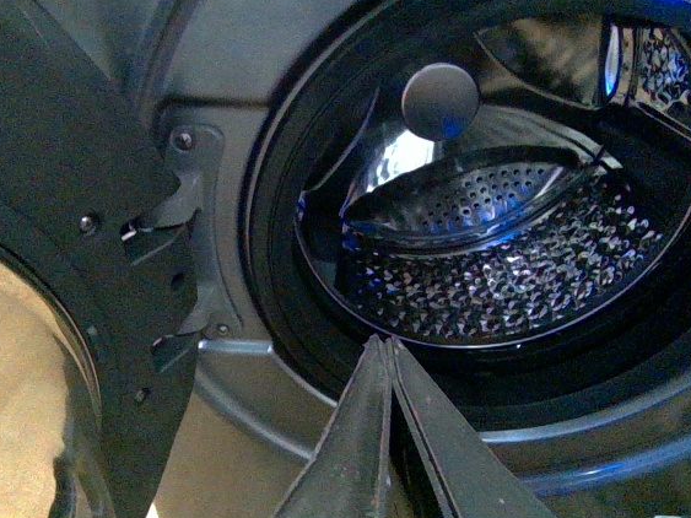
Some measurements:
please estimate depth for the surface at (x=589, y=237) About 0.701 metres.
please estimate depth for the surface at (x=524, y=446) About 0.403 metres.
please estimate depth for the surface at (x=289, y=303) About 0.346 metres.
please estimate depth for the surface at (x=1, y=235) About 0.170 metres.
